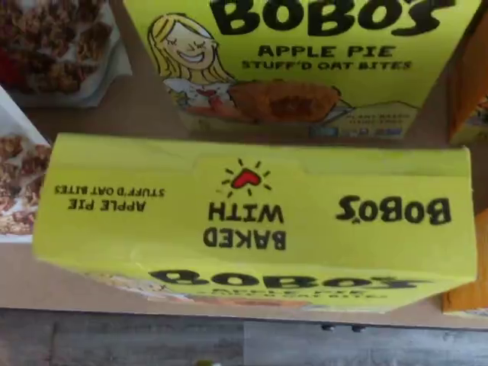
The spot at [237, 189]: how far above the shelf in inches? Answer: 6.0 in
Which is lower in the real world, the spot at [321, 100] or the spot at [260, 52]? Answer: the spot at [321, 100]
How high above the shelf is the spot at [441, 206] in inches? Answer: 6.0 in
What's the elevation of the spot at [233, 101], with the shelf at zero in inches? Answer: 2.0 in
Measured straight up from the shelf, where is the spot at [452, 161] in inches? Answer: 5.9 in
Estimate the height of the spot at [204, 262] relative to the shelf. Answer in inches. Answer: 5.9 in
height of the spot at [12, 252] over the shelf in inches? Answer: 0.0 in
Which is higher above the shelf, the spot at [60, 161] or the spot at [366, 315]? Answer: the spot at [60, 161]
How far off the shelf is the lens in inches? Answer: 12.2 in
